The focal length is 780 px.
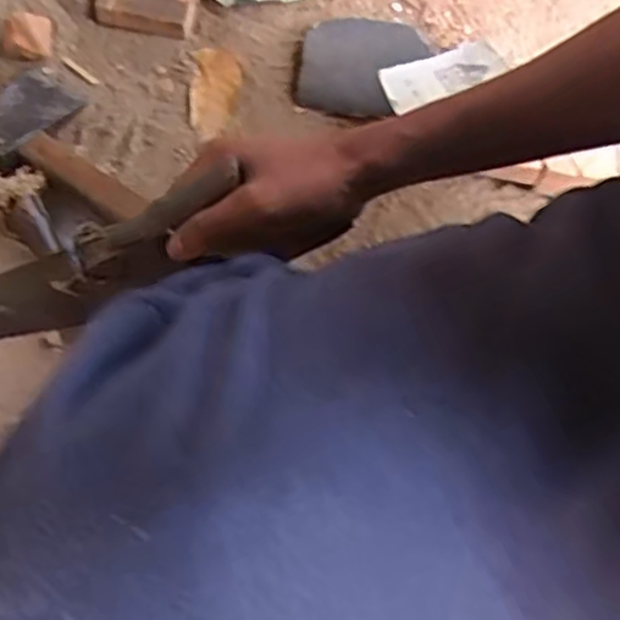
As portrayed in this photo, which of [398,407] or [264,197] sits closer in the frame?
[398,407]

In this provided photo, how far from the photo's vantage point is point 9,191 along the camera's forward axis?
630 mm

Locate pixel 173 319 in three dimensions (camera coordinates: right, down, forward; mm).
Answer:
(-35, 2, 199)

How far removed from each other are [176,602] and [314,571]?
22 mm

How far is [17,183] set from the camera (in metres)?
0.634

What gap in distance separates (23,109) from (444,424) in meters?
0.620

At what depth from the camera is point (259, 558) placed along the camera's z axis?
5.13 inches

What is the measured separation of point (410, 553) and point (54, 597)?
0.059m

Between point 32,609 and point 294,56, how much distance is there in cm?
66.3

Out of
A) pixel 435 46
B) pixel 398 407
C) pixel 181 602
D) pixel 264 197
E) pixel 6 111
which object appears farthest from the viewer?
pixel 435 46

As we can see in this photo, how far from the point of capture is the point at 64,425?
16.0cm

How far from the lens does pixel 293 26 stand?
29.59 inches

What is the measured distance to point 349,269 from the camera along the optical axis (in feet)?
0.817

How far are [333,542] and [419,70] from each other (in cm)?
57.3

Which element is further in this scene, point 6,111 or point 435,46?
point 435,46

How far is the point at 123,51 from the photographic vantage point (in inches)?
28.19

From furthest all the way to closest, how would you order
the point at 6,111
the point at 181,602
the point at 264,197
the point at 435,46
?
1. the point at 435,46
2. the point at 6,111
3. the point at 264,197
4. the point at 181,602

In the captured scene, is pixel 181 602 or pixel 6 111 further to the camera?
pixel 6 111

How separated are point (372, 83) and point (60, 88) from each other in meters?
0.301

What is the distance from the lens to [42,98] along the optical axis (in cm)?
69.3

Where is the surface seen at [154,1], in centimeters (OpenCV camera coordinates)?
(-15.1, -30.0, 71.7)

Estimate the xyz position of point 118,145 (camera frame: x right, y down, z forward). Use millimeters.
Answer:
(-177, -152, 698)

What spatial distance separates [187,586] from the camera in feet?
0.420
